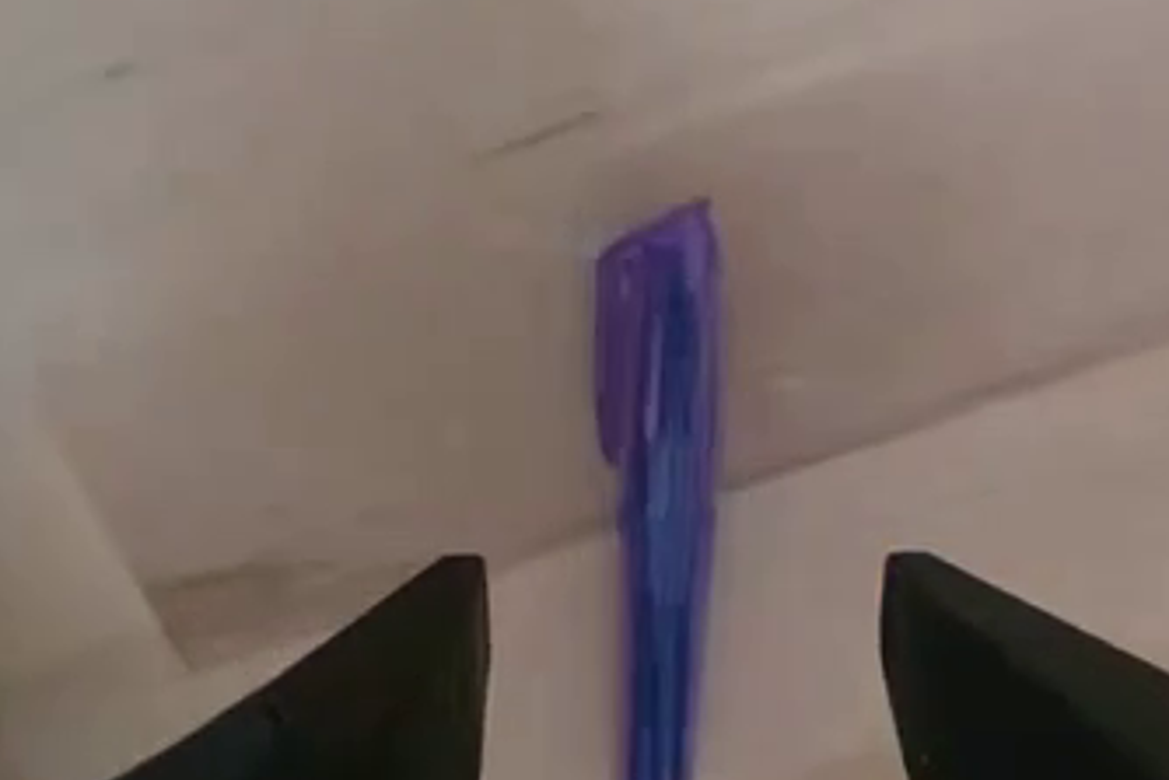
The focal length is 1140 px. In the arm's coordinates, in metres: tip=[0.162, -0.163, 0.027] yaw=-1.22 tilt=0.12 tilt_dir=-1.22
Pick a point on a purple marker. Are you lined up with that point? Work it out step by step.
Purple marker: at (656, 267)
Going straight down, the gripper lands at: (639, 478)
Gap right in the image ≈ 0.002 m
Gap up in the image ≈ 0.026 m
Image right, in the arm's axes = (cos(yaw), sin(yaw)) = (cos(-1.22), sin(-1.22)) = (0.344, -0.939)
Image up, in the arm's axes = (-sin(yaw), cos(yaw)) = (0.939, 0.344)
Move = gap right × image right + gap up × image up = 0.002 × (0.344, -0.939) + 0.026 × (0.939, 0.344) = (0.025, 0.007) m
Goal = tip + move = (0.162, -0.163) + (0.025, 0.007) = (0.187, -0.156) m
Length of the move = √(0.025² + 0.007²) = 0.026 m
Lined up (within 0.02 m)? 0.026 ≥ 0.02, so no
